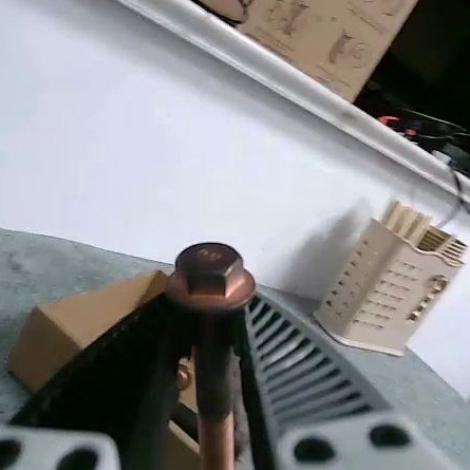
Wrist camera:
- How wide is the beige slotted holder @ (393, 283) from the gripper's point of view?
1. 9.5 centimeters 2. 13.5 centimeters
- 2. 13.5 centimeters
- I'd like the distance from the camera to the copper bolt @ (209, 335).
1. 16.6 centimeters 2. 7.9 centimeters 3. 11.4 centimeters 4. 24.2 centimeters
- 3. 11.4 centimeters
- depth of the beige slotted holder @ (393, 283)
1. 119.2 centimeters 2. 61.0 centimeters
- 2. 61.0 centimeters
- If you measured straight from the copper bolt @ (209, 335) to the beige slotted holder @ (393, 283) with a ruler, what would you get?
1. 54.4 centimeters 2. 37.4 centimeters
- 1. 54.4 centimeters
